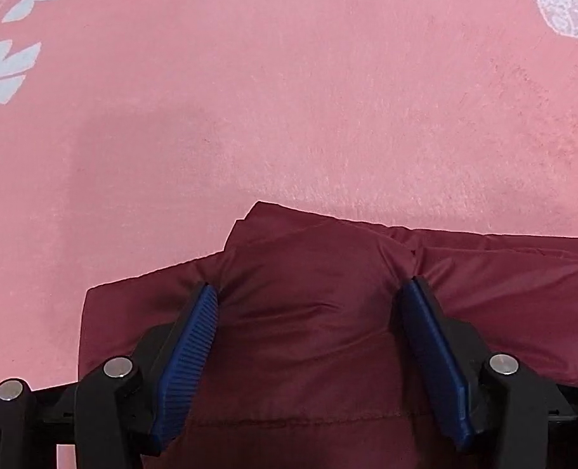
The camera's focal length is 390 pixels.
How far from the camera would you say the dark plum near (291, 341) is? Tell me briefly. I can't spot any dark plum.
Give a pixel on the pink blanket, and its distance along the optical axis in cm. (309, 71), 24.1 centimetres
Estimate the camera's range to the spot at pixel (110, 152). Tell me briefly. The depth is 22.8 centimetres.
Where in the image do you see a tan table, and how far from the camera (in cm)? I don't see a tan table.
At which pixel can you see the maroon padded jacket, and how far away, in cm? (532, 306), 11.7 centimetres
